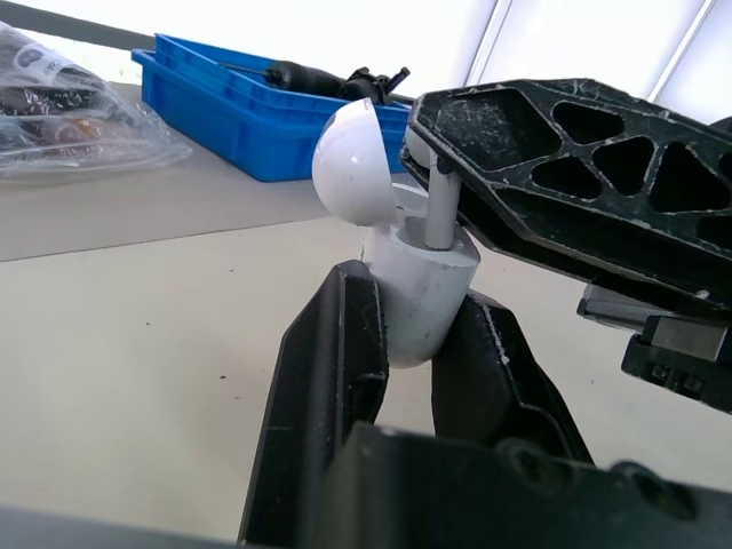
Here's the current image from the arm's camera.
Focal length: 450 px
Could you estimate how far the surface at x=602, y=224 is from the camera? Tell me briefly. The camera is 6.1 centimeters from the surface at x=602, y=224.
How far from the camera would you say the white earbud case at pixel x=419, y=286 is? Tell me briefly. It's roughly 7.5 centimeters from the lens.
When you look at this picture and think about how far things are from the camera, which would you say is nearer, the surface at x=36, y=190 or the surface at x=518, y=94? Tell me briefly. The surface at x=518, y=94, by the look of it.
Estimate how far from the lens the surface at x=206, y=243 is. Tell me briefly. Estimated at 30.0 centimeters.
How much distance separates the camera from the surface at x=31, y=276? Tell me briefly. The depth is 22.4 centimeters.
